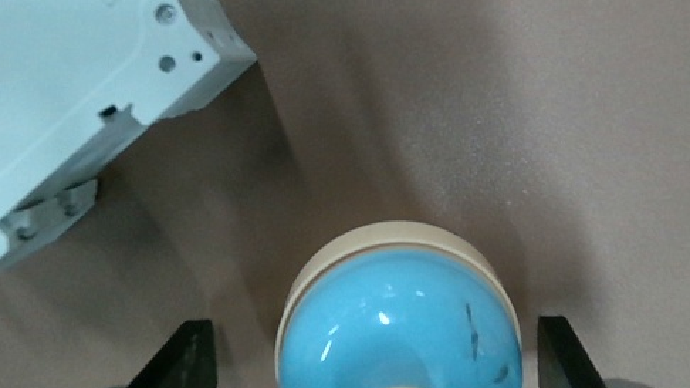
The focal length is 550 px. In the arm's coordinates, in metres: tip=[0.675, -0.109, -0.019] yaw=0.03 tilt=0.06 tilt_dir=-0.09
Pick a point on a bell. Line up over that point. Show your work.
Bell: at (402, 346)
Going straight down, the gripper lands at: (375, 327)
Offset right in the picture ≈ 0.006 m
Offset up in the picture ≈ 0.019 m, after correcting for the viewing angle (in raw pixels, the point is below the landing spot)
Picture right, in the arm's axes = (cos(yaw), sin(yaw)) = (cos(0.03), sin(0.03)) = (1.000, 0.030)
Picture up, in the arm's axes = (-sin(yaw), cos(yaw)) = (-0.030, 1.000)
Move = offset right × picture right + offset up × picture up = 0.006 × (1.000, 0.030) + 0.019 × (-0.030, 1.000) = (0.005, 0.019) m
Target = tip + move = (0.675, -0.109) + (0.005, 0.019) = (0.680, -0.090) m
Distance to move = √(0.005² + 0.019²) = 0.01965 m
Lined up already (within 0.02 m)? 0.01965 < 0.02, so yes
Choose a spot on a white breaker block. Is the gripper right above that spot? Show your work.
White breaker block: at (68, 98)
Going straight down, the gripper lands at: (375, 327)
Offset right in the picture ≈ -0.057 m
Offset up in the picture ≈ 0.073 m
Picture right, in the arm's axes = (cos(yaw), sin(yaw)) = (cos(0.03), sin(0.03)) = (1.000, 0.030)
Picture up, in the arm's axes = (-sin(yaw), cos(yaw)) = (-0.030, 1.000)
Move = offset right × picture right + offset up × picture up = -0.057 × (1.000, 0.030) + 0.073 × (-0.030, 1.000) = (-0.059, 0.071) m
Target = tip + move = (0.675, -0.109) + (-0.059, 0.071) = (0.616, -0.038) m
Distance to move = √((-0.059)² + 0.071²) = 0.092 m
Lined up (within 0.02 m)? 0.092 ≥ 0.02, so no
